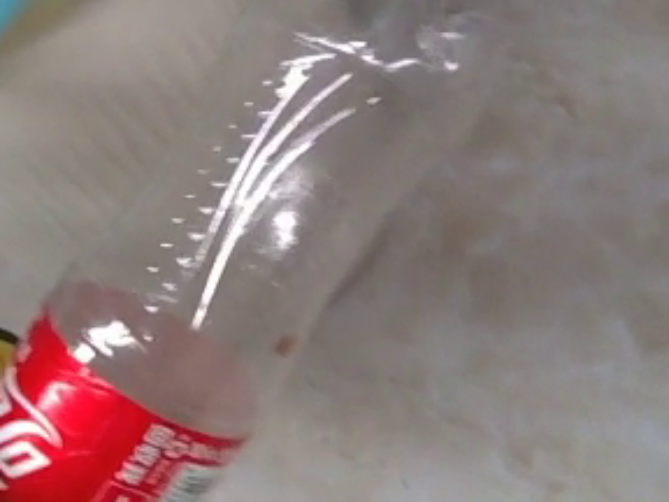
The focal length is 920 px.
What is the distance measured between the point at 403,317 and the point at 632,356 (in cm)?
12.0

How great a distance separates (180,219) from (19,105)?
16.8cm

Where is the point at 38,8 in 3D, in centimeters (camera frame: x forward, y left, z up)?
(31.4, 10.4, 8.5)

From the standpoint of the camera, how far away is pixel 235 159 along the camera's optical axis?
0.716 ft

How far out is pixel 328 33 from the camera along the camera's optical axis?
21.4cm

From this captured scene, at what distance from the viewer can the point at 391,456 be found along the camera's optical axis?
1.463 ft

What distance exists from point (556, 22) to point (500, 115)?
82 millimetres

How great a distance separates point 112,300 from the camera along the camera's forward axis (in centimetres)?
21.9

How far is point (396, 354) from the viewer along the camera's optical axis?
1.569 ft

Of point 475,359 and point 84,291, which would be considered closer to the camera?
point 84,291

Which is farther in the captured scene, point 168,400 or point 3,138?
point 3,138

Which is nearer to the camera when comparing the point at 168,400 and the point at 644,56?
the point at 168,400

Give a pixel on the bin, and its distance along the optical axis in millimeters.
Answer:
[119,19], 334 millimeters

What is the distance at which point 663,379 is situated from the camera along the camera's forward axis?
0.42 meters

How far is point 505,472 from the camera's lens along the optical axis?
419 mm

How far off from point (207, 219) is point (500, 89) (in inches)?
14.88

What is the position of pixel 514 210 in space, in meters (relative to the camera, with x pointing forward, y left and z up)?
(0.503, -0.099, 0.023)

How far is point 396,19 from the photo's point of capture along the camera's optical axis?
0.22 metres
